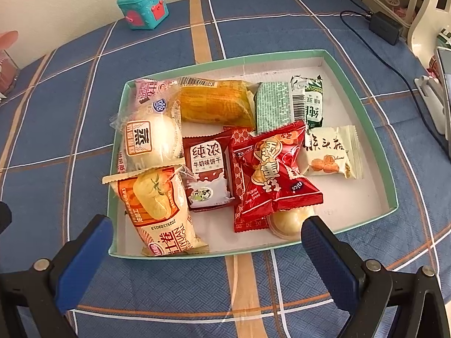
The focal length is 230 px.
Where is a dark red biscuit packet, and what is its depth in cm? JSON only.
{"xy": [206, 153], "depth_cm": 22.5}
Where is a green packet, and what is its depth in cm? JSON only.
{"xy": [282, 103], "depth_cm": 21.0}
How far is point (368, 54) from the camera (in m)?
0.286
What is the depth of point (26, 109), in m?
0.383
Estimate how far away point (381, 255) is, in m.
0.159
